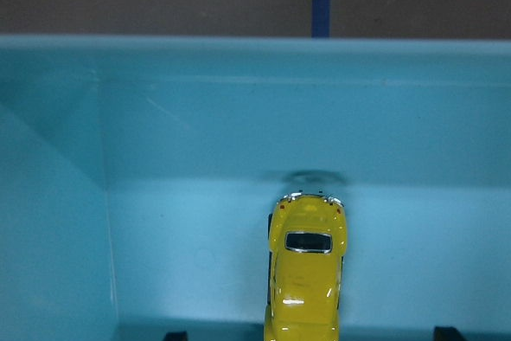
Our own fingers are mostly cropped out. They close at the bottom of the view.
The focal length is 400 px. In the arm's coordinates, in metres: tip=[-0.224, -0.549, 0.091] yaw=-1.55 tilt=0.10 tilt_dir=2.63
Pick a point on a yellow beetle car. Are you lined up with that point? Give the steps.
Yellow beetle car: at (308, 231)
Going straight down, the gripper lands at: (305, 276)
Error right in the image ~ 0.002 m
Error up in the image ~ 0.025 m
Image right, in the arm's axes = (cos(yaw), sin(yaw)) = (cos(-1.55), sin(-1.55)) = (0.021, -1.000)
Image up, in the arm's axes = (-sin(yaw), cos(yaw)) = (1.000, 0.021)
Move = error right * image right + error up * image up = 0.002 * (0.021, -1.000) + 0.025 * (1.000, 0.021) = (0.025, -0.001) m
Goal = tip + move = (-0.224, -0.549) + (0.025, -0.001) = (-0.199, -0.550) m
Length of the move = sqrt(0.025**2 + (-0.001)**2) = 0.025 m
Lined up (within 0.02 m)? 0.025 >= 0.02, so no
